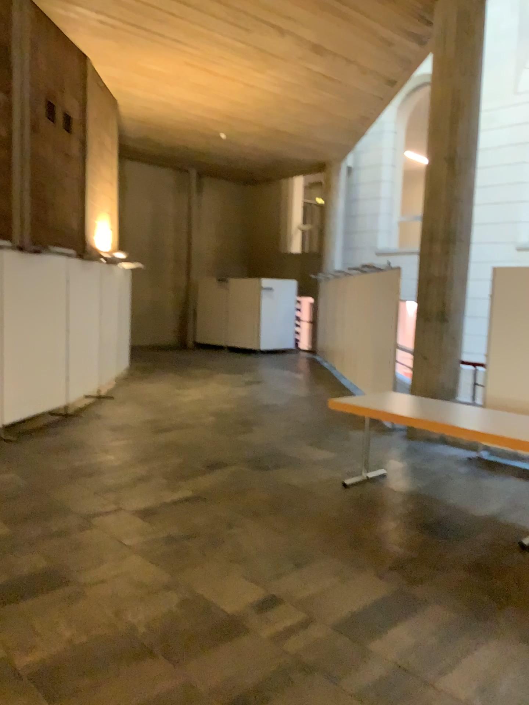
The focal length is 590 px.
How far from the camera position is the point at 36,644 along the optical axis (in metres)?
2.61

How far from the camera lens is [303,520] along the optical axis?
4.14 m

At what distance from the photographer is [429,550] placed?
147 inches

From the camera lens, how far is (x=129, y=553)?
354 centimetres

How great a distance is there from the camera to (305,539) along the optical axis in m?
3.82

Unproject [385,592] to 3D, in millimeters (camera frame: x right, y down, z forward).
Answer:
(667, 1348, 3197)

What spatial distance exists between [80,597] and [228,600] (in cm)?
76

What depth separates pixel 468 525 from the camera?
4.20m

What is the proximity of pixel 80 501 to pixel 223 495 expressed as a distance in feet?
3.49

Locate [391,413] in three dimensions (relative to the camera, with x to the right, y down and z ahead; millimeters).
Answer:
(997, 533, 4578)

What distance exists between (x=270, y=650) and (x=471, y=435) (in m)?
2.12

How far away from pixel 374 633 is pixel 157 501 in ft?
6.80

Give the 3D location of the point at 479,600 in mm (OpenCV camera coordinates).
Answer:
(1161, 1375, 3154)

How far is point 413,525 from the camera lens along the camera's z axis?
4.14 metres

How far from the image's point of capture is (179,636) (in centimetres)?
271

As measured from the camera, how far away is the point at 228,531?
3.90 m
